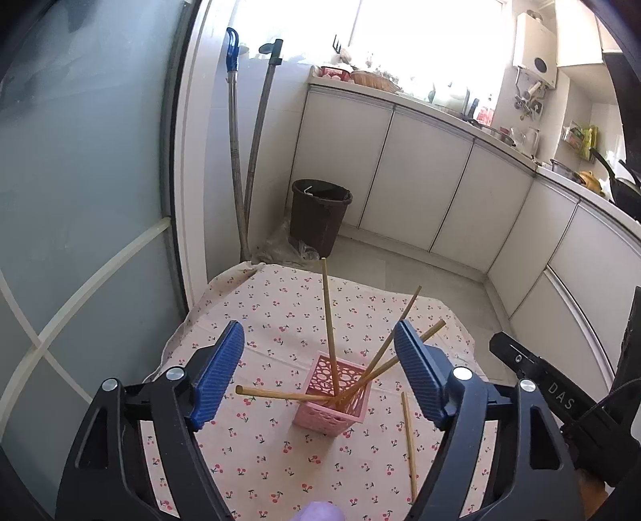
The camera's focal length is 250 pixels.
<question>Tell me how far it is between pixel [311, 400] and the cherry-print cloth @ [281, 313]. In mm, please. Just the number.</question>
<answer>240</answer>
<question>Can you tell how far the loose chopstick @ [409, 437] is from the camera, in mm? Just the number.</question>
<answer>293</answer>
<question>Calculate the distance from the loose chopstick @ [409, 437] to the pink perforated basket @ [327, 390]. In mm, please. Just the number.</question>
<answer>162</answer>
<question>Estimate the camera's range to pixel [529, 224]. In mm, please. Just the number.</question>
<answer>885</answer>
